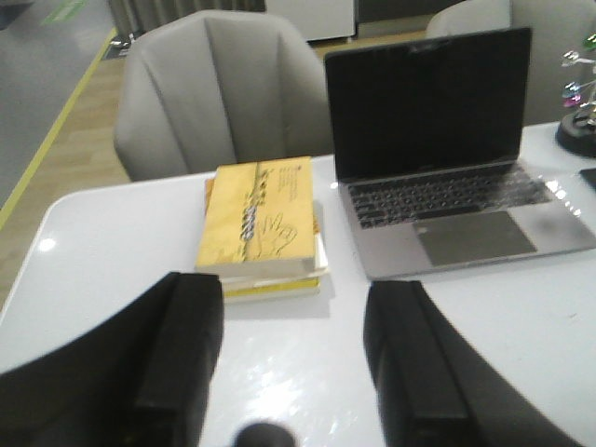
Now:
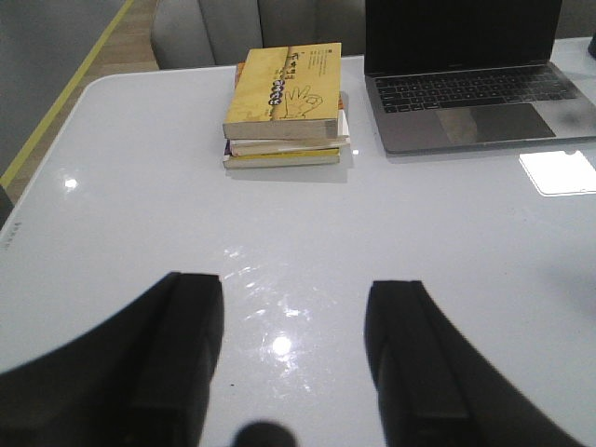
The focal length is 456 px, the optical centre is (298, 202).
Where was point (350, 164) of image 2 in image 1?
[331, 293]
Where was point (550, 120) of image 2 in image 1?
[529, 231]
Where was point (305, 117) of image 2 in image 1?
[280, 256]
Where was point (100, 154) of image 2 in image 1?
[64, 298]
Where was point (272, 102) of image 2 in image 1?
[244, 237]
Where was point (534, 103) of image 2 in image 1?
[510, 210]
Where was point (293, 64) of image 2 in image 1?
[263, 186]
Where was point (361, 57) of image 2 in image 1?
[331, 157]
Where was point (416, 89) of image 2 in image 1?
[390, 198]
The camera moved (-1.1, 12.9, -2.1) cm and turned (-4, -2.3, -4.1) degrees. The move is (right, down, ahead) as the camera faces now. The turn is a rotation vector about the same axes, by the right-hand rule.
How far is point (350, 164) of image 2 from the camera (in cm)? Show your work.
Match in image 1: (331, 293)
Lens distortion: small
Without the rotation = (331, 293) rotated by (4, 2.3, 4.1) degrees = (344, 263)
Disparity in y = 263 − 164 = 99 px
Pixels from centre = 263 − 202 = 61 px
Depth = (focal length × move down − pixels from centre × move ahead) / disparity = (456 × 12.9 − 61 × (-2.1)) / 99 = (5882.4 − (-128.1)) / 99 = 6010.5 / 99 = 60.7 cm
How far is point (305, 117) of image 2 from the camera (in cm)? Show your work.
Match in image 1: (280, 256)
Lens distortion: small
Without the rotation = (280, 256) rotated by (4, 2.3, 4.1) degrees = (296, 223)
Disparity in y = 223 − 117 = 106 px
Pixels from centre = 223 − 202 = 21 px
Depth = (focal length × move down − pixels from centre × move ahead) / disparity = (456 × 12.9 − 21 × (-2.1)) / 106 = (5882.4 − (-44.1)) / 106 = 5926.5 / 106 = 55.9 cm
